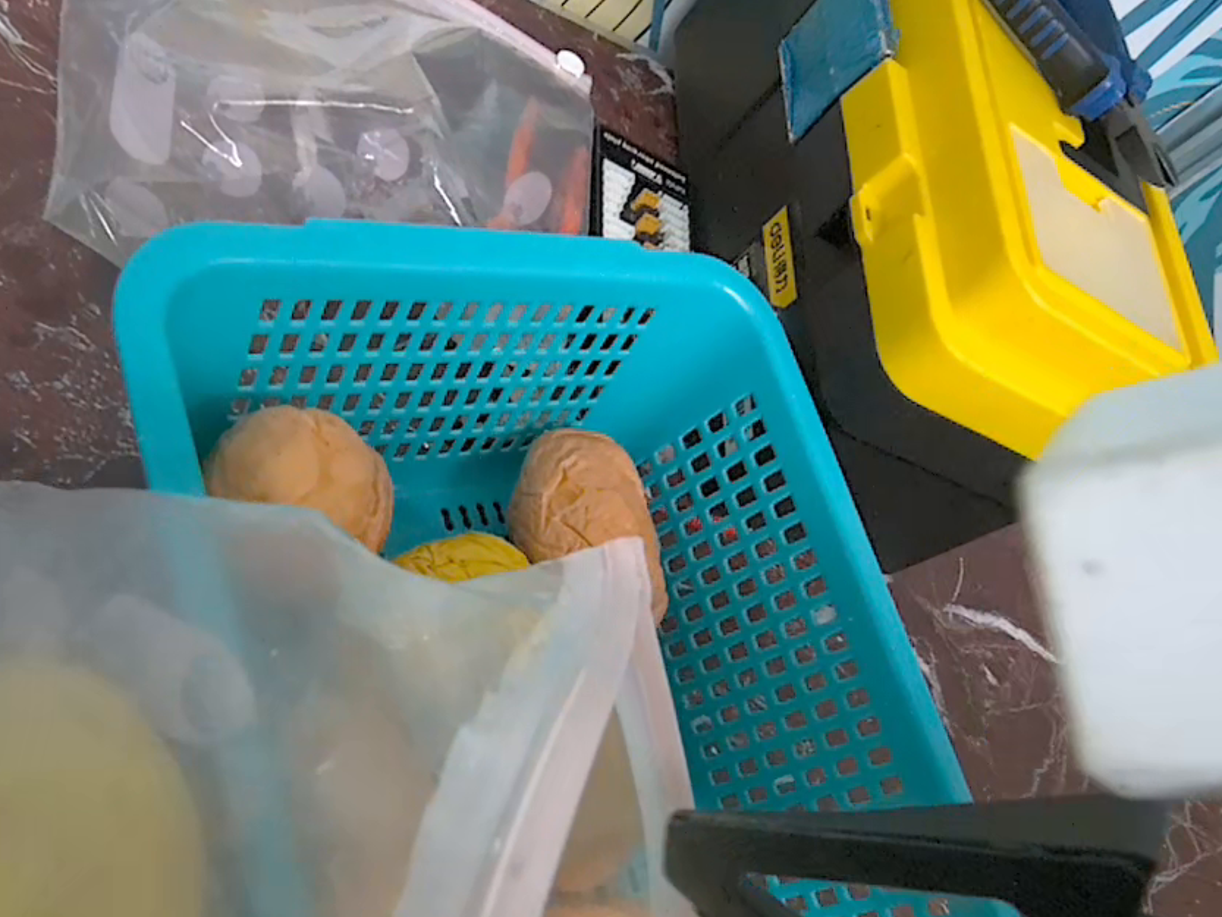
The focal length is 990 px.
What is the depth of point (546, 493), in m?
0.39
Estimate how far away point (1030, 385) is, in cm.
37.9
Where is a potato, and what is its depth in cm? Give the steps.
Location: (583, 492)
Edges: (519, 475), (657, 540)
Span in pixels = √((657 - 519)² + (540 - 475)²) = 153 px
Physical span ≈ 5.9 cm
Distance from the camera = focal length × physical span / span in pixels = 990 × 5.9 / 153 = 38.2 cm
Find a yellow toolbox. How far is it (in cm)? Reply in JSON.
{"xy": [924, 162], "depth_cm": 40.1}
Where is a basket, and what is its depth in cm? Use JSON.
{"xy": [455, 339], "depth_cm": 35.5}
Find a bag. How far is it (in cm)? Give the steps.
Location: (279, 82)
Edges: (60, 51), (588, 95)
Span in pixels = √((588 - 60)² + (95 - 51)²) = 530 px
Physical span ≈ 25.3 cm
Distance from the camera = focal length × physical span / span in pixels = 990 × 25.3 / 530 = 47.3 cm
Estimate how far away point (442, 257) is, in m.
0.32
